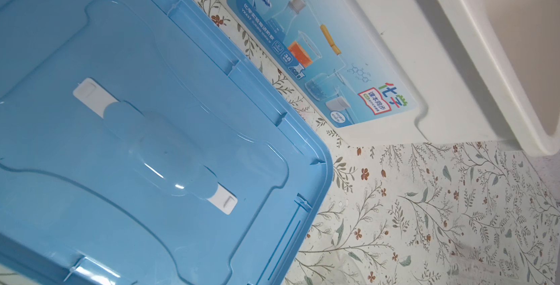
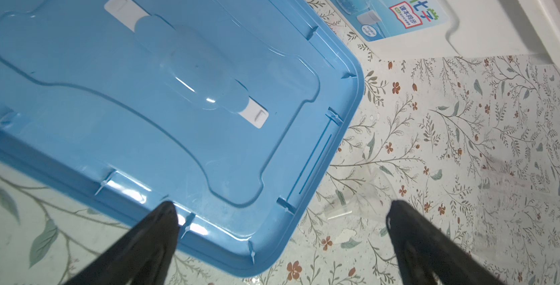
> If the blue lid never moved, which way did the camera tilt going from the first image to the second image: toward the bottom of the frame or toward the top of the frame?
toward the bottom of the frame
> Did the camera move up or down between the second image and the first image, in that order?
up
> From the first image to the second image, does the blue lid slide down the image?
no
